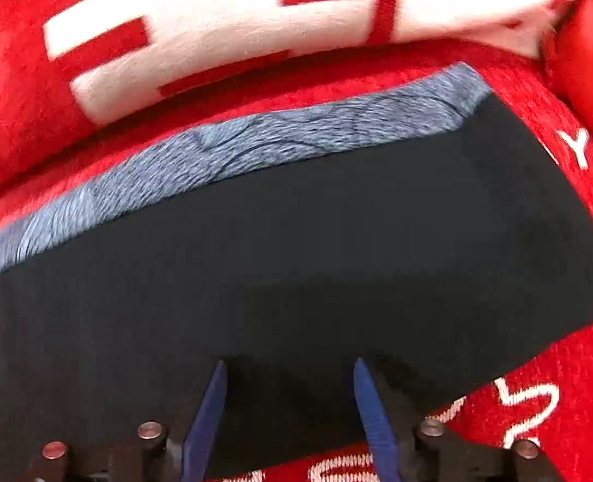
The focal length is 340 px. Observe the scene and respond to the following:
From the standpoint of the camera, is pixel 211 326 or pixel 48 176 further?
pixel 48 176

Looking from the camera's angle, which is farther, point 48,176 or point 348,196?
point 48,176

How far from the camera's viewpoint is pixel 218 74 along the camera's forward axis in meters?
0.188

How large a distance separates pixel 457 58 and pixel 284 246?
0.213 meters

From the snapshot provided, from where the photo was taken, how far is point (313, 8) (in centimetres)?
16.0

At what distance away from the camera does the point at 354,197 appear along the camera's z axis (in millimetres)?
154

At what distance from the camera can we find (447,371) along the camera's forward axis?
12.0 cm

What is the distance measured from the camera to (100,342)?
141mm

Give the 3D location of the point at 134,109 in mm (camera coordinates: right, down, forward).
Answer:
(-105, -89, 190)

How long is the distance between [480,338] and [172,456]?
0.123 m

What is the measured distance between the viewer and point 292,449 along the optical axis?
11.8 centimetres

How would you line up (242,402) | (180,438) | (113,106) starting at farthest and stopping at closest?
(113,106) → (242,402) → (180,438)

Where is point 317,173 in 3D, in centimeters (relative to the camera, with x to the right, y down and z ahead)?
(1.0, -3.3, 16.1)

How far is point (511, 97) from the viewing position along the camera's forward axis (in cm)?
20.4

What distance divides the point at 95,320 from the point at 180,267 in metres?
0.055

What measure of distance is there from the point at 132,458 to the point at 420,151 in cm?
17.3

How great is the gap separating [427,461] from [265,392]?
7.9 cm

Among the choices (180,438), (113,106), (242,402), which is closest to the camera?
(180,438)

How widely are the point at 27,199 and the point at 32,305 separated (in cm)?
10.7

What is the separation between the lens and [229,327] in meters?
0.137

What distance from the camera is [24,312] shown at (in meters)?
0.152

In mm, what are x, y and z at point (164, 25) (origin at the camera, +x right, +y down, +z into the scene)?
(-71, -120, 146)

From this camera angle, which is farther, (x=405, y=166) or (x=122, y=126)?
(x=122, y=126)
